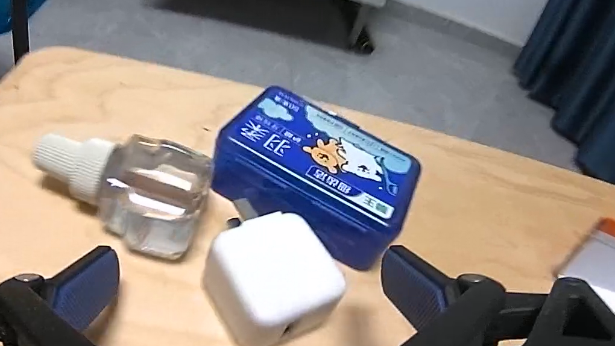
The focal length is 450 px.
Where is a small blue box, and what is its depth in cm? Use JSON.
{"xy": [284, 154], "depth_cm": 19.6}
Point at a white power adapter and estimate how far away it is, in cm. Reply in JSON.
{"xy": [271, 279], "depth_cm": 14.9}
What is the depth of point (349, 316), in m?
0.178
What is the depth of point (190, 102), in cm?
26.4
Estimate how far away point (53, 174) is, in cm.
17.8
